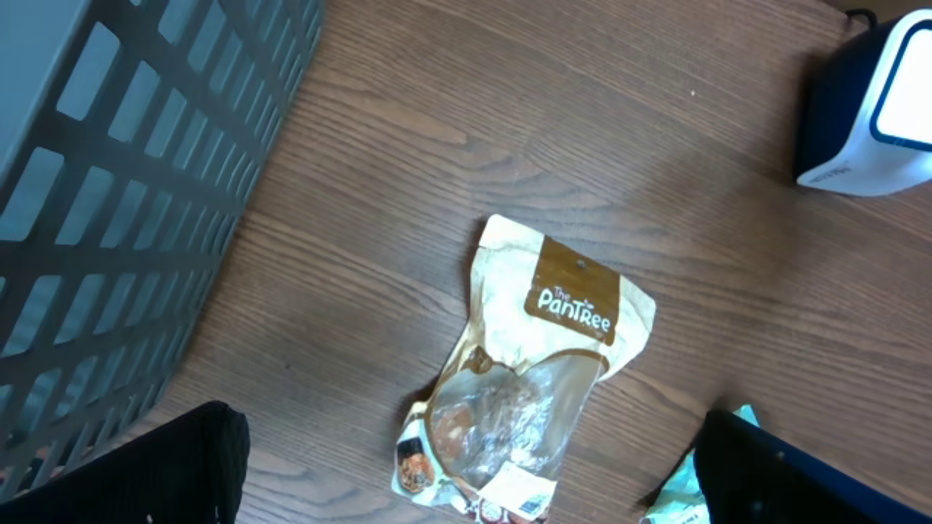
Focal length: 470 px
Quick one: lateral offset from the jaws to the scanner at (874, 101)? Right 30.2 cm
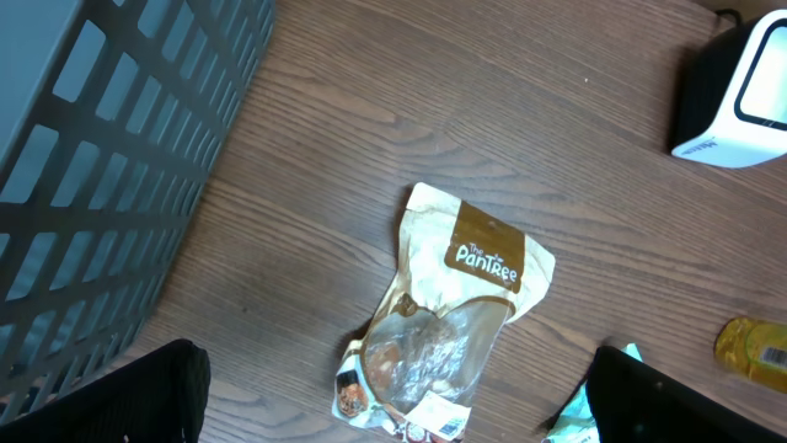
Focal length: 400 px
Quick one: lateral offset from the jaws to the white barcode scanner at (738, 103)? Right 30.4 cm
